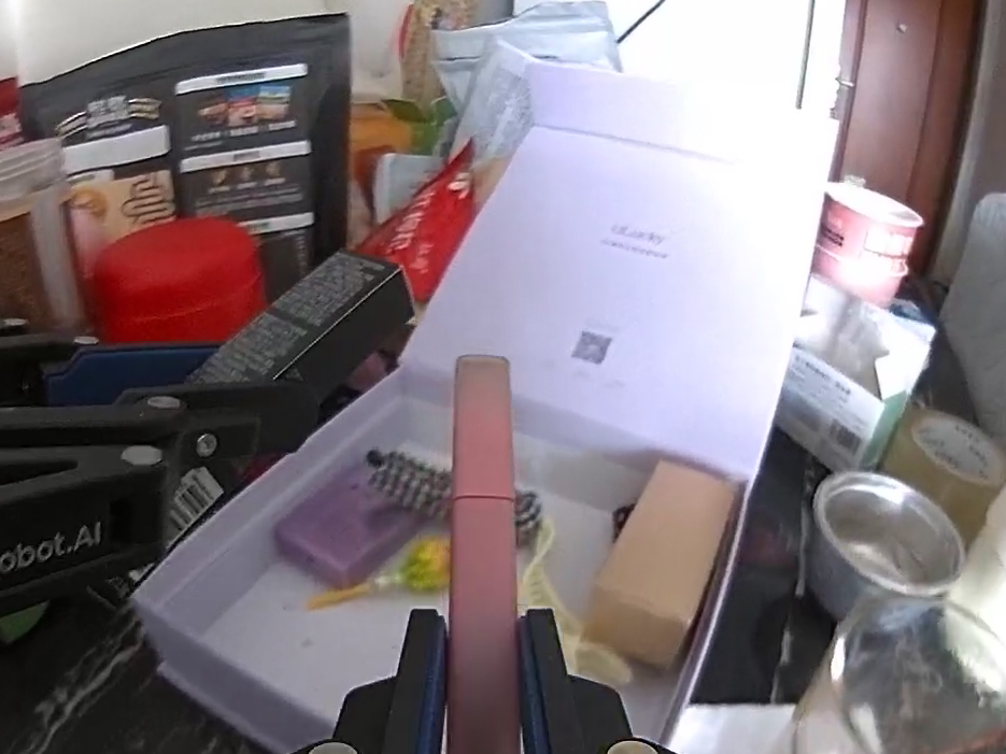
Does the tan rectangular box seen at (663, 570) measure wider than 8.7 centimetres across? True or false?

False.

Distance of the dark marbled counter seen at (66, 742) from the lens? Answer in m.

0.246

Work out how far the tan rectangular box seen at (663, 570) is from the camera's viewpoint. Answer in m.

0.277

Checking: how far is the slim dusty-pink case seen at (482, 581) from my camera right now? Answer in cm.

12.5

